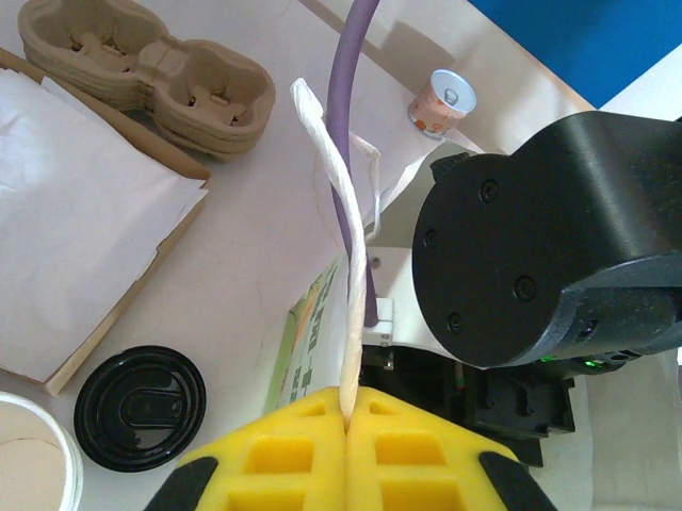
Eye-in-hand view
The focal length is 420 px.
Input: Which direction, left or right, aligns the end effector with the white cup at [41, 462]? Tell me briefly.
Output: Left, as far as I can tell.
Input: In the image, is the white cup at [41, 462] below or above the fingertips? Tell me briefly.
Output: The white cup at [41, 462] appears below the fingertips in the image.
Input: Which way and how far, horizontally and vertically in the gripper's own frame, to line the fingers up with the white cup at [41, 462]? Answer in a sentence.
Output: To center the white cup at [41, 462] on the tool axis, the gripper moves 19.3 cm left and 16.1 cm down.
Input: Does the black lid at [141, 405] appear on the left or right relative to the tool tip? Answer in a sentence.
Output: That's left.
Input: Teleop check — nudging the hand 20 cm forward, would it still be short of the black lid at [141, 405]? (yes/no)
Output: No
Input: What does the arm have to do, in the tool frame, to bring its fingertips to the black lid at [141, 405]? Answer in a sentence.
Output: You'd move 15.8 cm left, 17.3 cm down and 17.0 cm forward.
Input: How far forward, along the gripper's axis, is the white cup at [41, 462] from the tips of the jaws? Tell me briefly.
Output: Still 11.0 cm.
